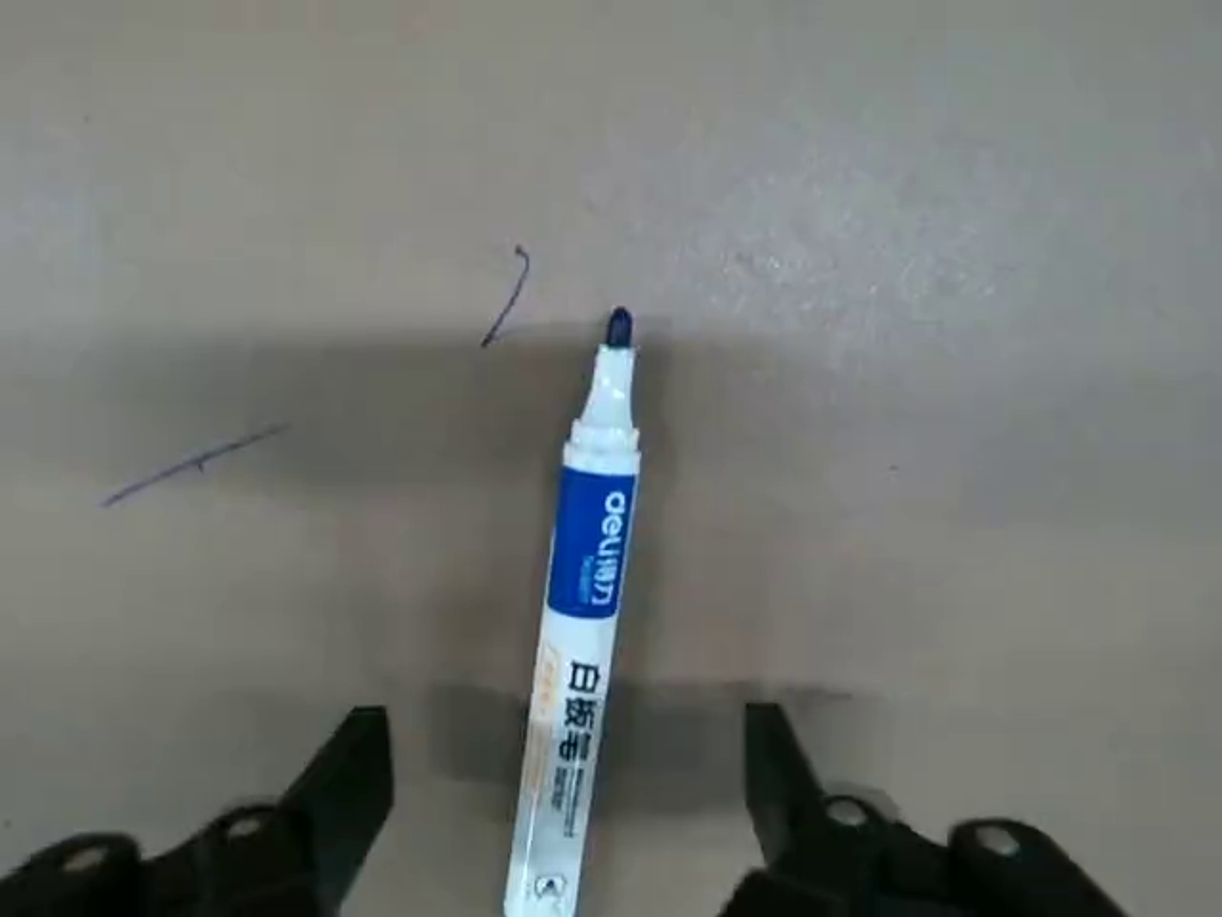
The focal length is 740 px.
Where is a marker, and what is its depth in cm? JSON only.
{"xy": [592, 533], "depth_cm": 13.8}
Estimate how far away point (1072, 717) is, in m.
0.15
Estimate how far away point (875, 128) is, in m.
0.14
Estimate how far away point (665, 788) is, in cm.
16.1
